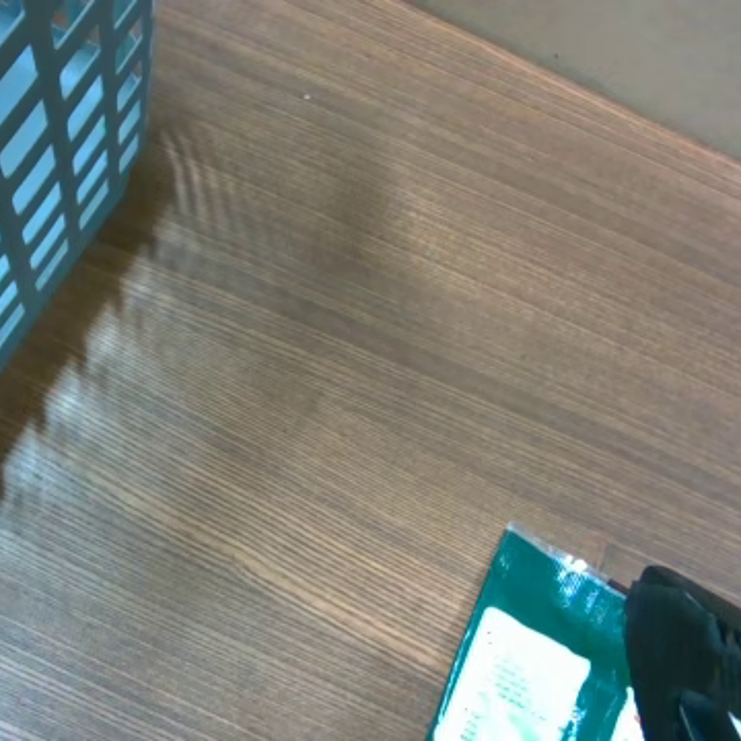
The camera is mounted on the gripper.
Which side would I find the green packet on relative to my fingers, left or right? right
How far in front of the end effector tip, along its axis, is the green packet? 139mm
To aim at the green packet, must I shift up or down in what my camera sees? down
